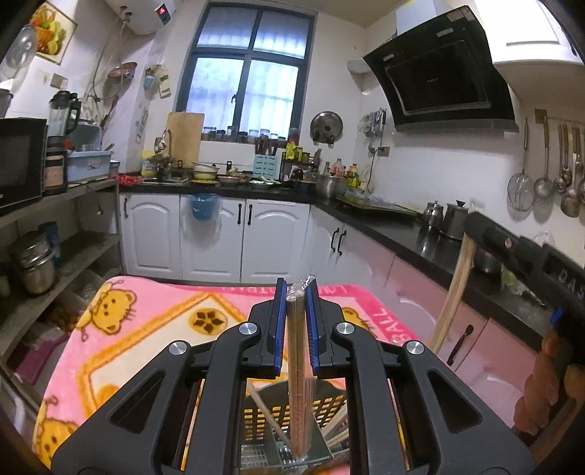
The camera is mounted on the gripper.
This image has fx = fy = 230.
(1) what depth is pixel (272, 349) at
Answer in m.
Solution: Roughly 0.07 meters.
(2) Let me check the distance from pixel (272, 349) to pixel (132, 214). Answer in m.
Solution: I get 1.50 meters.
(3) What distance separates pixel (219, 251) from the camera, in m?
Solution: I'd estimate 1.40 meters.
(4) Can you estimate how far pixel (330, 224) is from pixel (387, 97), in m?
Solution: Close to 0.97 meters.
